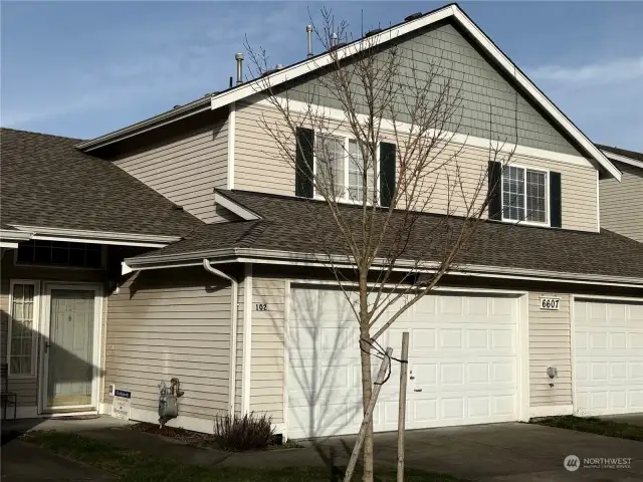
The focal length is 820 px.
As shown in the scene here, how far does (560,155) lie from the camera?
752 inches

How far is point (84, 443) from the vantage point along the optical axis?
11297mm

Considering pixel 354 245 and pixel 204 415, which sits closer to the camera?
pixel 354 245

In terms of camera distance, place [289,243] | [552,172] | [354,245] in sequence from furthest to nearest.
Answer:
[552,172] > [289,243] > [354,245]

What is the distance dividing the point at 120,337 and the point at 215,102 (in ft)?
14.9

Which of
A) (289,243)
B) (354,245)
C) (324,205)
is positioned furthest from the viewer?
(324,205)

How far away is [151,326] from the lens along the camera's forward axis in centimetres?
1390

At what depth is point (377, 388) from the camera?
7.21 metres

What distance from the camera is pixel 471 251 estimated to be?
14.7 m

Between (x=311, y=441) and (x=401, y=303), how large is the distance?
2.93 meters

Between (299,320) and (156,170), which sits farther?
(156,170)

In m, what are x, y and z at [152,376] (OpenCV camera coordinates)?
(-2.84, 2.27, 13.73)

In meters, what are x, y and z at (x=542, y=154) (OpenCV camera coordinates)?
(5.04, -1.98, 18.69)

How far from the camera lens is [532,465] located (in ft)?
35.8

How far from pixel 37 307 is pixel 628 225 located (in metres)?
15.7

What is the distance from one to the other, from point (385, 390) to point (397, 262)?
2316 mm

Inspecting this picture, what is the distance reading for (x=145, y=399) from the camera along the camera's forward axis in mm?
13836

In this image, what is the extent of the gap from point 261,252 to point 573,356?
779 centimetres

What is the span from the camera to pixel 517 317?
612 inches

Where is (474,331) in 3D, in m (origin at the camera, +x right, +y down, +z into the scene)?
(2.79, 1.65, 14.89)

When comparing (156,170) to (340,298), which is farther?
(156,170)

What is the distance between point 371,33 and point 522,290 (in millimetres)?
6291

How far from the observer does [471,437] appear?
13227 millimetres
